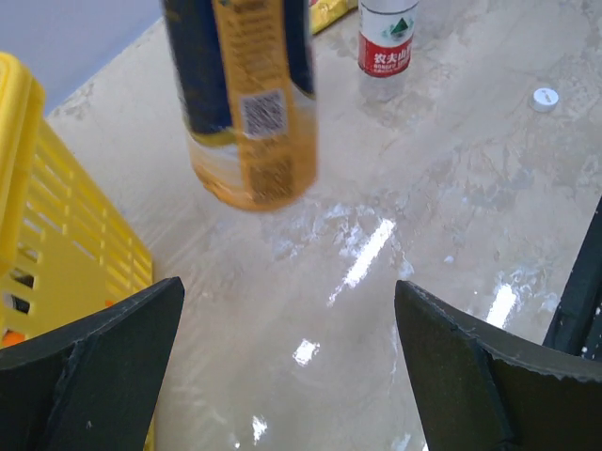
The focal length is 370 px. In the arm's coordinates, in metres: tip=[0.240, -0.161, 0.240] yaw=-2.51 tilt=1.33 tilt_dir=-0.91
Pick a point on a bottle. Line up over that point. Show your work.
Bottle: at (241, 52)
Where the gripper would land: (328, 364)
Gap right in the image ≈ -0.010 m
Gap up in the image ≈ 0.073 m
Image right, in the arm's axes = (cos(yaw), sin(yaw)) = (cos(-2.51), sin(-2.51)) = (-0.807, -0.590)
Image up, in the arm's axes = (-sin(yaw), cos(yaw)) = (0.590, -0.807)
Move = gap right × image right + gap up × image up = -0.010 × (-0.807, -0.590) + 0.073 × (0.590, -0.807) = (0.051, -0.053) m
New position = tip + move = (0.240, -0.161) + (0.051, -0.053) = (0.291, -0.214) m
Distance to move = √(0.051² + (-0.053)²) = 0.074 m
Lined up before moving (within 0.02 m)? 0.074 ≥ 0.02, so no
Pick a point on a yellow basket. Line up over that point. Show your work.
Yellow basket: at (73, 258)
Where the gripper would land: (328, 364)
Gap right in the image ≈ -0.163 m
Gap up in the image ≈ 0.051 m
Image right, in the arm's axes = (cos(yaw), sin(yaw)) = (cos(-2.51), sin(-2.51)) = (-0.807, -0.590)
Image up, in the arm's axes = (-sin(yaw), cos(yaw)) = (0.590, -0.807)
Move = gap right × image right + gap up × image up = -0.163 × (-0.807, -0.590) + 0.051 × (0.590, -0.807) = (0.162, 0.055) m
New position = tip + move = (0.240, -0.161) + (0.162, 0.055) = (0.402, -0.106) m
Distance to move = √(0.162² + 0.055²) = 0.171 m
Lined up before moving (within 0.02 m)? 0.171 ≥ 0.02, so no
